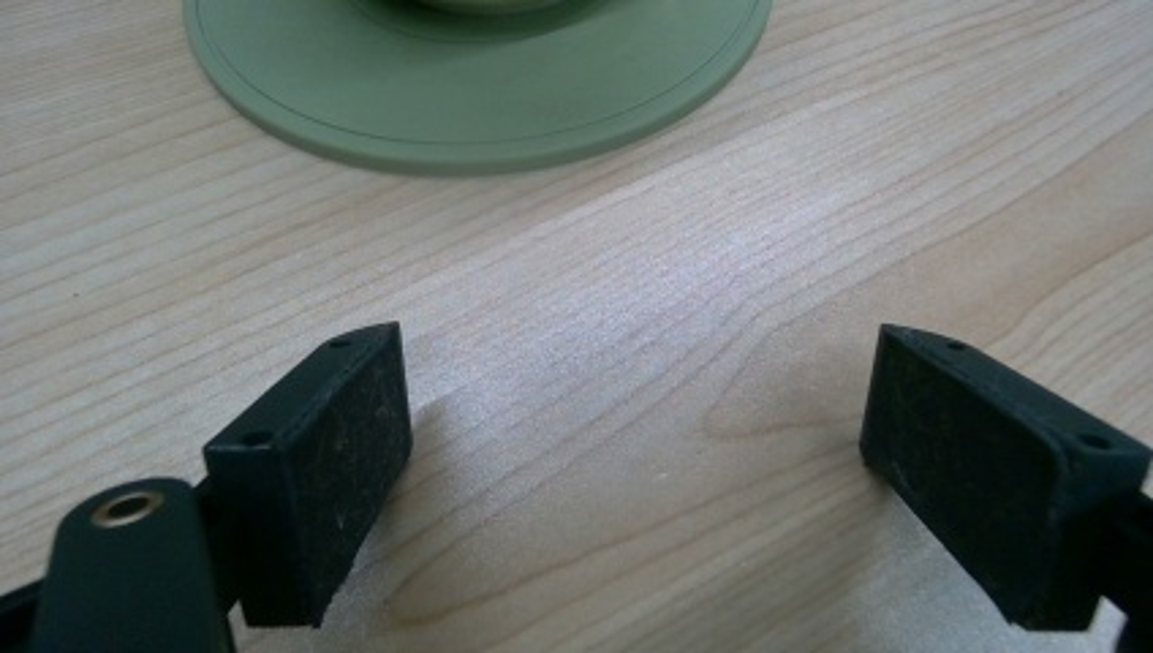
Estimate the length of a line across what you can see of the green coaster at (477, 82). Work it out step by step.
Physical span ≈ 12.0 cm
Edges: (216, 88), (719, 88)
Span in pixels = 719 − 216 = 503 px
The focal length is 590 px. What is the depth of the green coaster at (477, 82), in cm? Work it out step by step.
Depth = focal length × physical span ÷ span in pixels = 590 × 12.0 ÷ 503 = 14.1 cm
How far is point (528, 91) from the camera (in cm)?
13.8
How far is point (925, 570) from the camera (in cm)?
9.2
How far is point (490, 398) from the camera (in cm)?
10.6
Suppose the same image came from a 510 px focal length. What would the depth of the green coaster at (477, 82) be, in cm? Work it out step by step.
Depth = focal length × physical span ÷ span in pixels = 510 × 12.0 ÷ 503 = 12.2 cm
